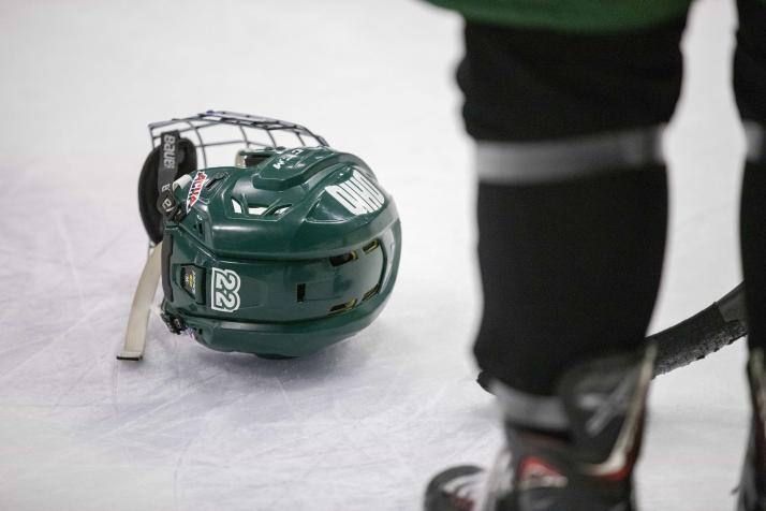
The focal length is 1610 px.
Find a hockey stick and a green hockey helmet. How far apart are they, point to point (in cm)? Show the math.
Hockey stick: at (691, 335), depth ≈ 153.6 cm
Green hockey helmet: at (275, 245), depth ≈ 154.6 cm
Difference across the image ≈ 40.7 cm
Depth difference = 154.6 − 153.6 = 1.0 cm
Straight-line distance = √(difference across the image² + depth difference²) = √(40.7² + 1.0²) = 40.7 cm
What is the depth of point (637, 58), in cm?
103.7
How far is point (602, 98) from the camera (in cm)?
104.0
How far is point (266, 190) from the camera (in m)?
1.581
